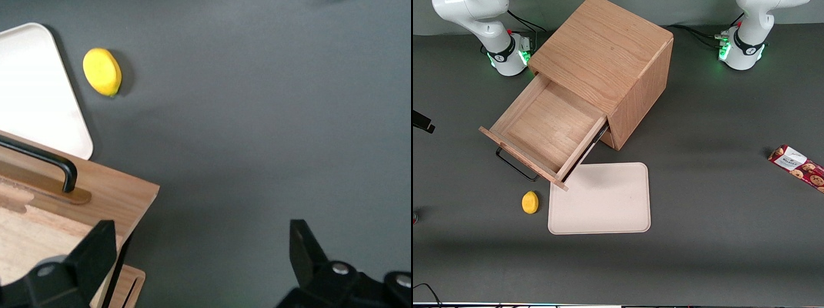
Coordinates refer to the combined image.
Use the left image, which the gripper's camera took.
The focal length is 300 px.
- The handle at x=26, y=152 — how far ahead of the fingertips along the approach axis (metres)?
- Roughly 0.131 metres
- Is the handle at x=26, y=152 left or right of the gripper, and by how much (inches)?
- Left: 7.0 inches
